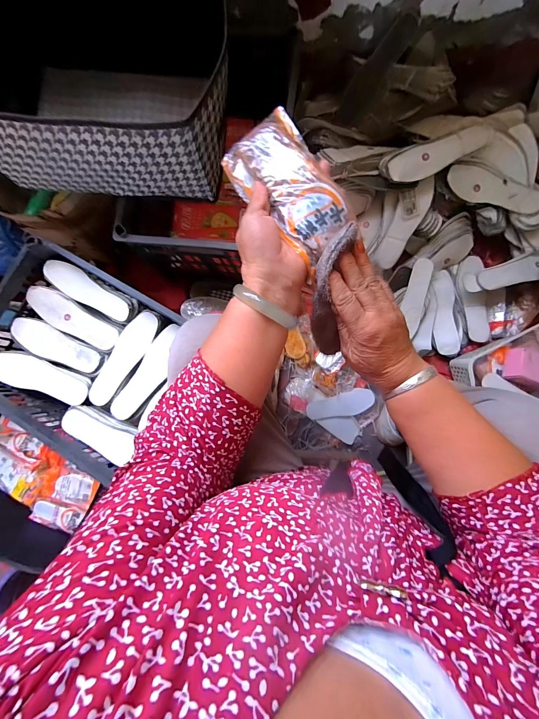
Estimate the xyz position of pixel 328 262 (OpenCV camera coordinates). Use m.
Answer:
(0.057, -0.095, 0.288)

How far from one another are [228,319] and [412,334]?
2.046 feet

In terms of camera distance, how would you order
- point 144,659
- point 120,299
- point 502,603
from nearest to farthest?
point 144,659 < point 502,603 < point 120,299

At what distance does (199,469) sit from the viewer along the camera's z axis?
0.283 metres

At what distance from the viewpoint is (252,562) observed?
7.81 inches

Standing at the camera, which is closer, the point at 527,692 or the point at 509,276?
the point at 527,692

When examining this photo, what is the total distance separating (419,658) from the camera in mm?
173

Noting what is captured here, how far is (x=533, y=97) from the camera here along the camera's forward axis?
0.817 meters

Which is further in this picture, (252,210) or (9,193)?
(9,193)

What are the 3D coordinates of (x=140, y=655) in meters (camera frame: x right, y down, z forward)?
(-0.062, 0.143, 0.143)

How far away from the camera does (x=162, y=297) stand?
2.820 feet

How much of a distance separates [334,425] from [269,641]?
25.22 inches

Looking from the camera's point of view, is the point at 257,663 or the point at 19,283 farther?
the point at 19,283

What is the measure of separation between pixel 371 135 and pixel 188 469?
89.9 cm

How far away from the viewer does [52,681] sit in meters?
0.130

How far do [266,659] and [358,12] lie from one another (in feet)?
3.441

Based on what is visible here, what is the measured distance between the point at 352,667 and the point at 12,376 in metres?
0.811

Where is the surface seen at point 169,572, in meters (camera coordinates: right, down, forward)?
(-0.063, 0.134, 0.187)

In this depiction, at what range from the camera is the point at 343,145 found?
707mm

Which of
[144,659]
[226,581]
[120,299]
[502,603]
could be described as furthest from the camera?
[120,299]

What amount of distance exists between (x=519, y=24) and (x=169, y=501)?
120.7cm

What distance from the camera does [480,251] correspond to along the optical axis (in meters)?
0.803

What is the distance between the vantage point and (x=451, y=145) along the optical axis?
646 millimetres
